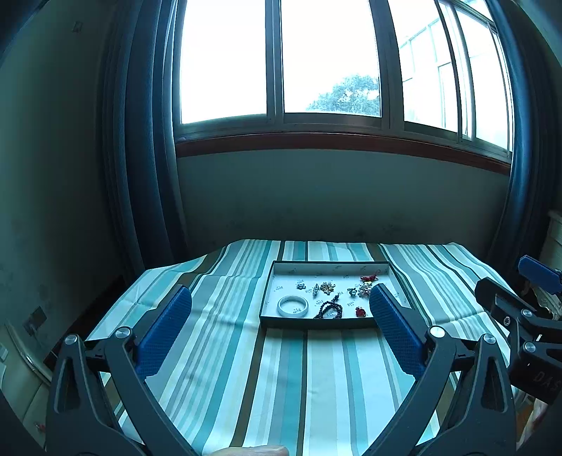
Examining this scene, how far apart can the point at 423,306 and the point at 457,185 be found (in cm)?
82.8

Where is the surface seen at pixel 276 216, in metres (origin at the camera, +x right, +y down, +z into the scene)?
(-0.019, -0.047, 1.010)

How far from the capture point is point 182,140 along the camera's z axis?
91.5 cm

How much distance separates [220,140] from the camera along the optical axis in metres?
0.888

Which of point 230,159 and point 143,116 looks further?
point 230,159

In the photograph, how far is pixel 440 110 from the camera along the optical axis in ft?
2.764

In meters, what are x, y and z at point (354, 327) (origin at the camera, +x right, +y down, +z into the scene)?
(0.150, 0.206, 0.388)

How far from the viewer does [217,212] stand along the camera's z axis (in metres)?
1.029

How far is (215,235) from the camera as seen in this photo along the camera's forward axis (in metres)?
1.081

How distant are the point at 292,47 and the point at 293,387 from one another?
50.45 inches

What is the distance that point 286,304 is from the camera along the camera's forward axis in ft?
1.552

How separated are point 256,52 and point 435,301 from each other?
1232mm

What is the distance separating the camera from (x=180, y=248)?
1002 mm

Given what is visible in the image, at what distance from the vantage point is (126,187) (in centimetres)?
68.1

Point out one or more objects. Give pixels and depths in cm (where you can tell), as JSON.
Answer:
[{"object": "small red charm", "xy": [360, 311], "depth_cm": 42.2}, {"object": "dark bead bracelet", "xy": [328, 310]}, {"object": "white bangle", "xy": [292, 306]}, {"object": "wide window", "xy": [281, 63]}, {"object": "shallow dark-rimmed tray", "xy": [267, 298]}]

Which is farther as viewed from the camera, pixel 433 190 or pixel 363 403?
pixel 433 190

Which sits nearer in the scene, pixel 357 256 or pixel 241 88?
pixel 357 256

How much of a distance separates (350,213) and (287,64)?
81.0 cm
